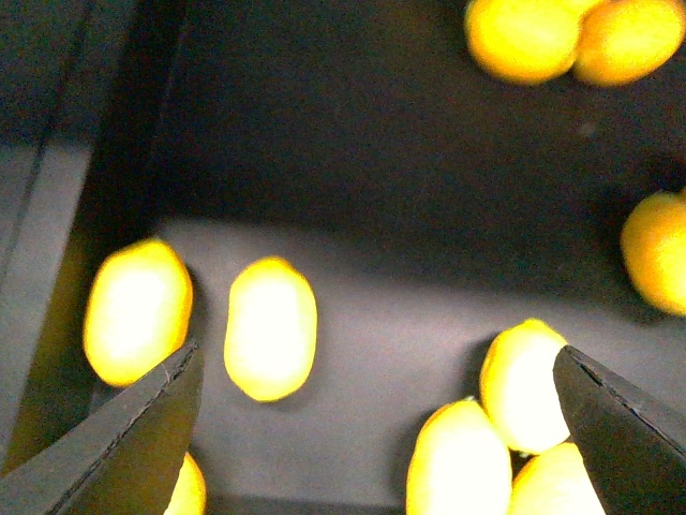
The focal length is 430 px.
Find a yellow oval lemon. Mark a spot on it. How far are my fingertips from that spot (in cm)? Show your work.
Where the fingertips would meet: pixel (376, 358), depth: about 10.0 cm
Yellow oval lemon: pixel (270, 343), depth: about 23.7 cm
Forward = object depth - fingertip depth = 23.7 - 10.0 = 13.7 cm
Right of the fingertips: about -4.8 cm
Down from the fingertips: about 2.3 cm
Straight-line distance = sqrt(forward^2 + right^2 + down^2) = sqrt(13.7^2 + (-4.8)^2 + 2.3^2) = 14.7 cm
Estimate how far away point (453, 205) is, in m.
0.325
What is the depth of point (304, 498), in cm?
24.8
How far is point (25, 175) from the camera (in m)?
0.230
